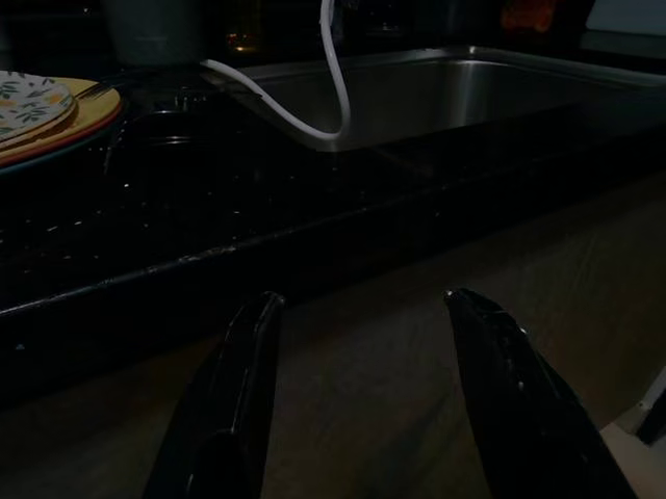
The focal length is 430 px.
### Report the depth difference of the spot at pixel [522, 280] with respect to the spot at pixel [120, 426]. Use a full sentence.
The depth of the spot at pixel [522, 280] exceeds that of the spot at pixel [120, 426] by 14.9 centimetres.

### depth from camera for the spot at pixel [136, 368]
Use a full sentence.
The spot at pixel [136, 368] appears at a camera distance of 20.9 centimetres.

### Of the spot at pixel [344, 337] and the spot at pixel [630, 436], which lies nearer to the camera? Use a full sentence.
Comparing the spot at pixel [344, 337] and the spot at pixel [630, 436], the smaller distance from the camera belongs to the spot at pixel [344, 337].

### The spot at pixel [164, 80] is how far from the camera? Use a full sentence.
The spot at pixel [164, 80] appears at a camera distance of 46.5 centimetres.

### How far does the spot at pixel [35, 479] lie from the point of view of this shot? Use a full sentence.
Along the camera's viewing axis, the spot at pixel [35, 479] is 21.2 centimetres out.

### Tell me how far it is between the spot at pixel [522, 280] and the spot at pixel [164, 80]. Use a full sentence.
Measured in 3D, the distance from the spot at pixel [522, 280] to the spot at pixel [164, 80] is 42.3 centimetres.

